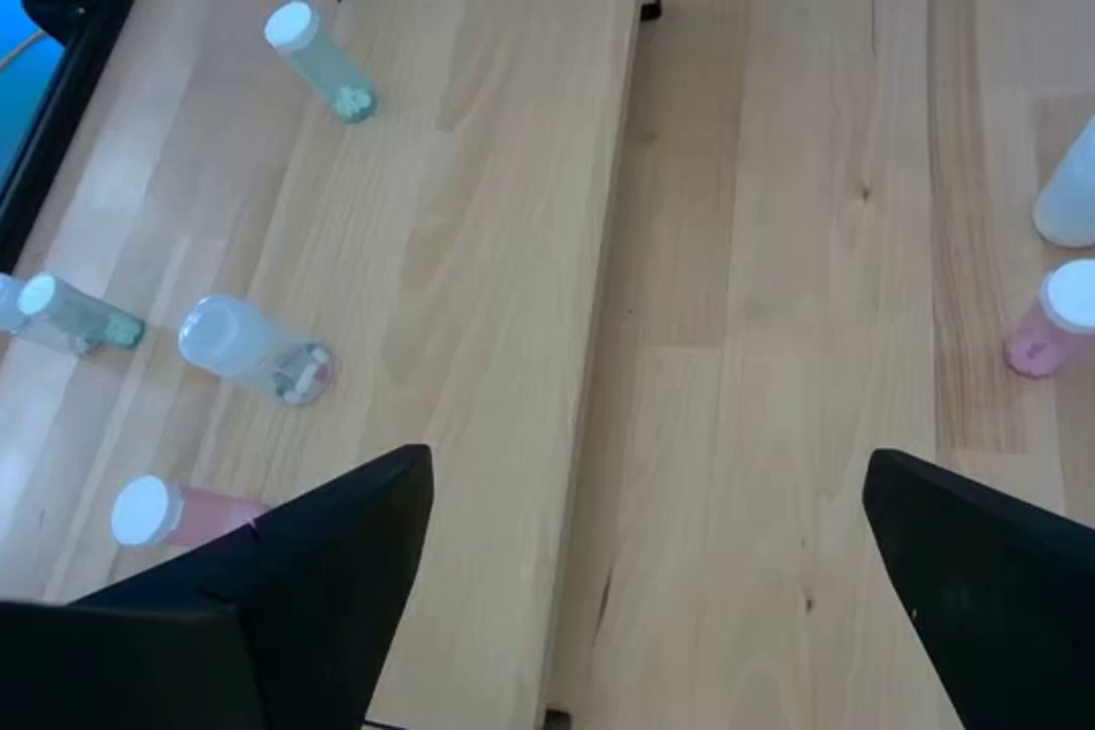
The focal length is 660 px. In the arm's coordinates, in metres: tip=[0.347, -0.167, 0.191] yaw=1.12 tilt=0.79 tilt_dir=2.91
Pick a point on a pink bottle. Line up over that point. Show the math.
Pink bottle: pixel (1085, 301)
Spot straight below the gripper: (715, 595)
Offset right in the image ~ 0.141 m
Offset up in the image ~ 0.089 m
Image right, in the arm's axes = (cos(yaw), sin(yaw)) = (cos(1.12), sin(1.12)) = (0.436, 0.900)
Image up, in the arm's axes = (-sin(yaw), cos(yaw)) = (-0.900, 0.436)
Move = offset right * image right + offset up * image up = 0.141 * (0.436, 0.900) + 0.089 * (-0.900, 0.436) = (-0.019, 0.166) m
Target = tip + move = (0.347, -0.167) + (-0.019, 0.166) = (0.328, -0.001) m
Length of the move = sqrt((-0.019)**2 + 0.166**2) = 0.167 m
Already lined up (within 0.02 m)? 0.167 >= 0.02, so no
